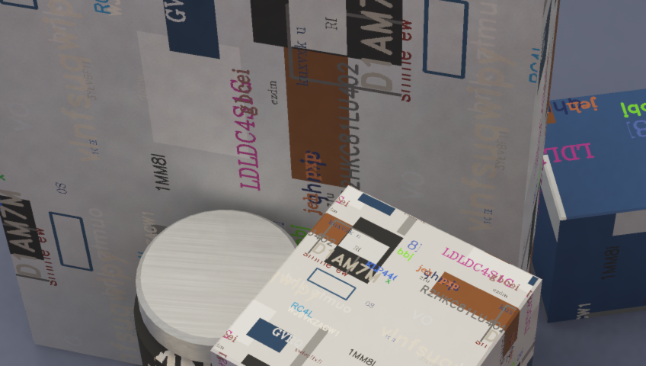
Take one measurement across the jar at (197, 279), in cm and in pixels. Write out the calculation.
Physical size ≈ 6.6 cm
Endpoints: (141, 358), (246, 212)
Size in pixels = √((246 − 141)² + (358 − 212)²) = 180 px
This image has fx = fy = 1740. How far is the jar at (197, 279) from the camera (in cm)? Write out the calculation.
Distance from the camera = focal length × physical size ÷ size in pixels = 1740 × 6.6 ÷ 180 = 63.8 cm
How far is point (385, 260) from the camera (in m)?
0.528
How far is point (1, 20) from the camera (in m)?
0.602
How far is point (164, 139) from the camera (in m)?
0.630
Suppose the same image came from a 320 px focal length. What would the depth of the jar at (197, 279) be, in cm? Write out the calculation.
Distance from the camera = focal length × physical size ÷ size in pixels = 320 × 6.6 ÷ 180 = 11.7 cm
